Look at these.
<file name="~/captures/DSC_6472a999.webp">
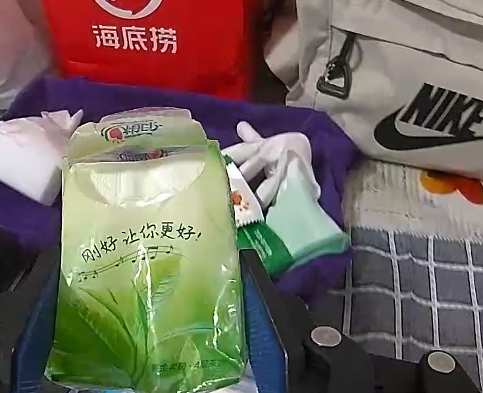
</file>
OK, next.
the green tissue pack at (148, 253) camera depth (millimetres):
103
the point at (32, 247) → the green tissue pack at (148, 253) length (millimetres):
216
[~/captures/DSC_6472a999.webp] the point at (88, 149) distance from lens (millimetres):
118
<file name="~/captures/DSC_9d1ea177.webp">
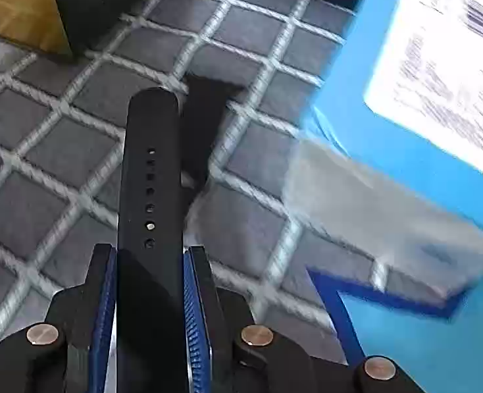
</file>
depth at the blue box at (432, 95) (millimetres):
135
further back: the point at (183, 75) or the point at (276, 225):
point at (183, 75)
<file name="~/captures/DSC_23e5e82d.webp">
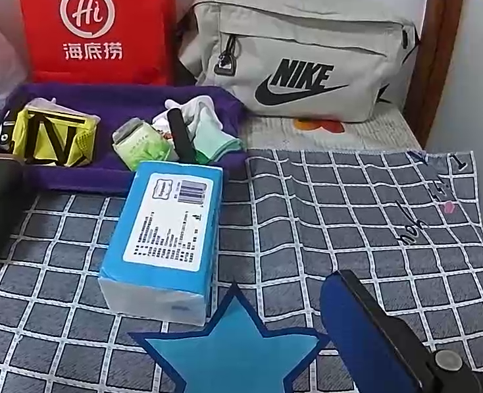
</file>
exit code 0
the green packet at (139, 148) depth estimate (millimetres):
476
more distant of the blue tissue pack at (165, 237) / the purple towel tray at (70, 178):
purple towel tray
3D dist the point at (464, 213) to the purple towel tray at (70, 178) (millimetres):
505
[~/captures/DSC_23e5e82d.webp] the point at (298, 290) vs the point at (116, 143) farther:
point at (116, 143)
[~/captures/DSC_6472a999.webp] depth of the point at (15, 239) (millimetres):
271
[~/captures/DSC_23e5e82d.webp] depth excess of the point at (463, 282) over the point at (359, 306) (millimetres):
298
